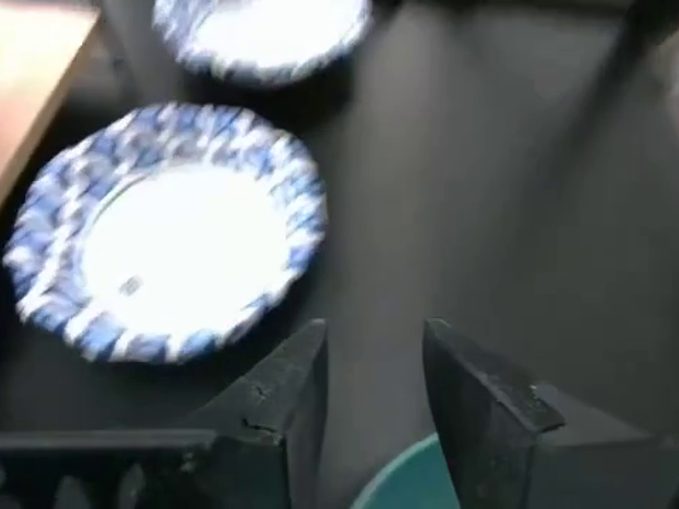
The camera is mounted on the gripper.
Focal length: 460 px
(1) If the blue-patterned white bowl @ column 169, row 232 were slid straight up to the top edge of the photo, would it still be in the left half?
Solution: Yes
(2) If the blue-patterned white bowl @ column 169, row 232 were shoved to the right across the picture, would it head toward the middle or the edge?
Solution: The middle
